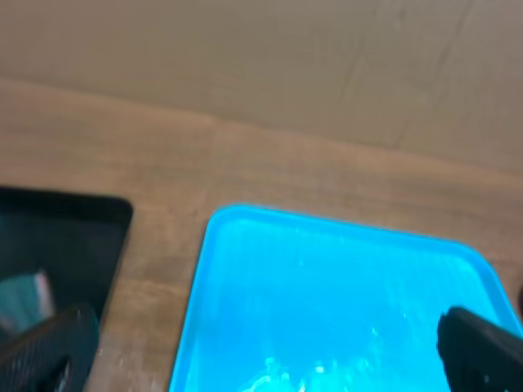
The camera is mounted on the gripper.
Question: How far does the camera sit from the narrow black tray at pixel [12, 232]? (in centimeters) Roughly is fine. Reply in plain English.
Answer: Seen from the camera, the narrow black tray at pixel [12, 232] lies at a depth of 41 cm.

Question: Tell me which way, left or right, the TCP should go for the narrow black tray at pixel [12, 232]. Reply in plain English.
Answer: In this image, the narrow black tray at pixel [12, 232] sits on the gripper's left.

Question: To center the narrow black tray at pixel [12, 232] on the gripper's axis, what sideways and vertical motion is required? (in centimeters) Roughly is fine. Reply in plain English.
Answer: To center the narrow black tray at pixel [12, 232] on the tool axis, the gripper moves 30 cm left and 15 cm down.

